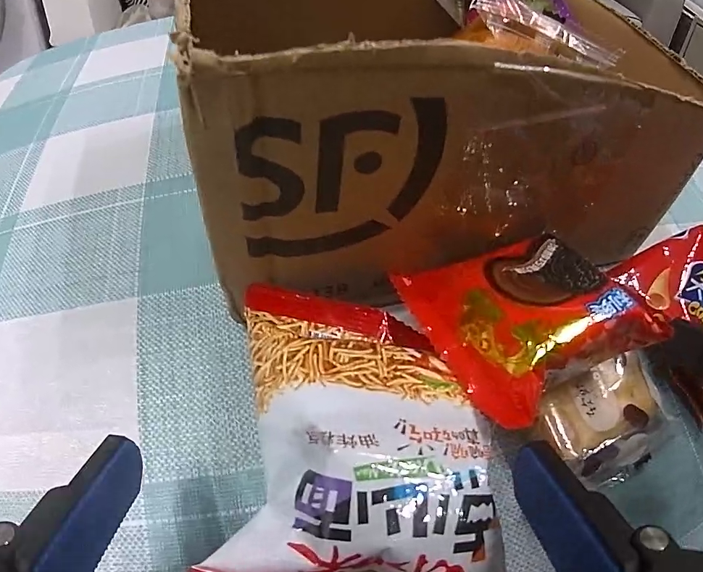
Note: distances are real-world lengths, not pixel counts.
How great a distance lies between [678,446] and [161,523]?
0.238 m

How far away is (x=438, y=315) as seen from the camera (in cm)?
15.5

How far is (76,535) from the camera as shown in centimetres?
6.5

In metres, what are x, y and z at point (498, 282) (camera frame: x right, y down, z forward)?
(0.052, -0.002, 0.152)

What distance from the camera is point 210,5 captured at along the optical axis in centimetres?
21.3

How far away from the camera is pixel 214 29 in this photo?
228 millimetres

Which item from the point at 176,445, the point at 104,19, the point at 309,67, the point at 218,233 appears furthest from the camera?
the point at 104,19

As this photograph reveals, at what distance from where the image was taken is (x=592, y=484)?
0.151m

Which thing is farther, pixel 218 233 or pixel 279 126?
pixel 218 233

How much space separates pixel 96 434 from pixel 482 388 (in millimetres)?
149

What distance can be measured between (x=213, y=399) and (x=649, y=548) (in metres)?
0.157

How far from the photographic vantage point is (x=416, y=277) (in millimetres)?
172

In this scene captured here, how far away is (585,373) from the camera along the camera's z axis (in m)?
0.164

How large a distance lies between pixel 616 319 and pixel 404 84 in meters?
0.100

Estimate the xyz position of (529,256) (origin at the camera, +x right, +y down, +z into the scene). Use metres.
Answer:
(0.068, -0.012, 0.161)

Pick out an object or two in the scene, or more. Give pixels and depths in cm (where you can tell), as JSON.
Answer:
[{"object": "open cardboard box", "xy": [413, 162], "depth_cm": 12.8}, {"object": "red cookie packet", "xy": [520, 329], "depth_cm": 13.6}, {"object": "clear-wrapped pastry", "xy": [601, 428]}, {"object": "noodle-snack bag", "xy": [374, 453], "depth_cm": 10.9}]

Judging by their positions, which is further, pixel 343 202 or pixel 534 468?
pixel 343 202

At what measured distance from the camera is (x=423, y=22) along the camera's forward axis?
262 millimetres
